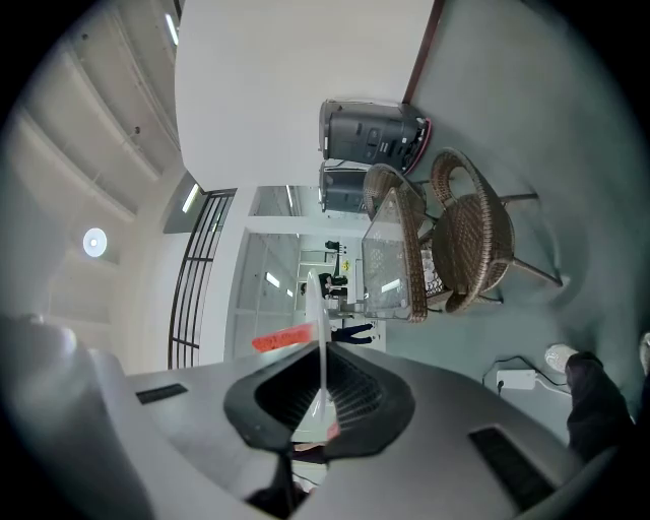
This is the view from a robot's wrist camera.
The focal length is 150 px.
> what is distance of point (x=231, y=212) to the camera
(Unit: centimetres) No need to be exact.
244 centimetres.
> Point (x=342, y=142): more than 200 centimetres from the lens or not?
No.
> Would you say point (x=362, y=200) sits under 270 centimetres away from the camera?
Yes.
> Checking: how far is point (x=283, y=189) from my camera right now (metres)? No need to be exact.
4.63 metres.
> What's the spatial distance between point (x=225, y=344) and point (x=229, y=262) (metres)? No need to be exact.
1.21 metres.
